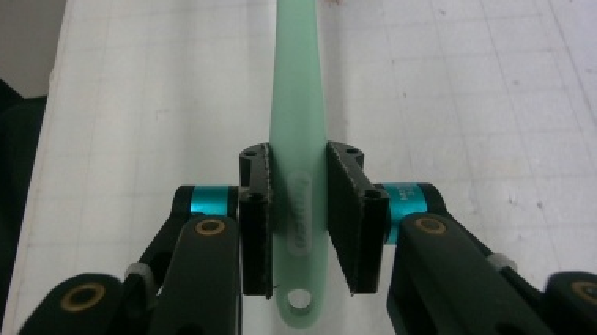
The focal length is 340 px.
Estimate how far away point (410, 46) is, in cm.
16.1
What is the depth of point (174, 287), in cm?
5.4
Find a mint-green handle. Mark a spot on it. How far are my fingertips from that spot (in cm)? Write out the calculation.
Where the fingertips would meet: at (290, 179), depth ≈ 11.2 cm
Mint-green handle: at (298, 110), depth ≈ 9.4 cm
Ahead = object depth − fingertip depth = 9.4 − 11.2 = -1.8 cm
Right of the fingertips ≈ 0.1 cm
Down from the fingertips ≈ -2.0 cm
Distance = √(ahead² + right² + down²) = √((-1.8)² + 0.1² + (-2.0)²) = 2.7 cm
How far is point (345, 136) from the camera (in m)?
0.150
